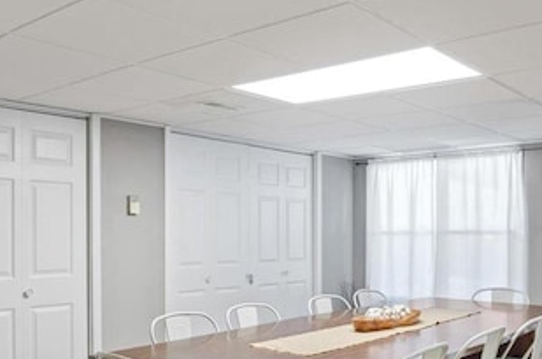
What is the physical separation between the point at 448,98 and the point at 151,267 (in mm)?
2498

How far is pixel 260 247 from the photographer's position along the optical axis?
5.73 meters

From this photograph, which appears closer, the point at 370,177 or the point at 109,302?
the point at 109,302

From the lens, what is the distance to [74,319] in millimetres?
4293

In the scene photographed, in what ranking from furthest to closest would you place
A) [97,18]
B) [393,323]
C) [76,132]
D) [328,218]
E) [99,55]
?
[328,218]
[76,132]
[393,323]
[99,55]
[97,18]

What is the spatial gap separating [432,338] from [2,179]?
2.84m

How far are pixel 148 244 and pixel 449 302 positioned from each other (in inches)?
99.0

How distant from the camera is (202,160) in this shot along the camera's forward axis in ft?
17.2

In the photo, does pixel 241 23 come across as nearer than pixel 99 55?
Yes

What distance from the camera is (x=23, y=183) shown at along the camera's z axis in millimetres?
4113

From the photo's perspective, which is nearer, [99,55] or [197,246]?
[99,55]

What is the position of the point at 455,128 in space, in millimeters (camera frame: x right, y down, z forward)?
(1444, -389, 4906)

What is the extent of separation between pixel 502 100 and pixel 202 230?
255 centimetres

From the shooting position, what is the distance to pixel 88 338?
4.35 m

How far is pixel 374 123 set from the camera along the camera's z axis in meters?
4.69

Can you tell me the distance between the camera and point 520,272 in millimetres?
5586

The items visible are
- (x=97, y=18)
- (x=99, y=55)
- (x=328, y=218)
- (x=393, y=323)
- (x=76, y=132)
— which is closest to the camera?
(x=97, y=18)

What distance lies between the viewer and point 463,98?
3.83 m

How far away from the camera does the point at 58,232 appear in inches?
168

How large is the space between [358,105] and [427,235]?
262 centimetres

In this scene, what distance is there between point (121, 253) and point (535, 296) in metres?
3.66

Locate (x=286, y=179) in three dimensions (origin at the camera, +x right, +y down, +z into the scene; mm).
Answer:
(154, 11, 6081)

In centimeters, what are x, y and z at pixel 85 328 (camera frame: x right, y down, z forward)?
(-133, 107, 434)
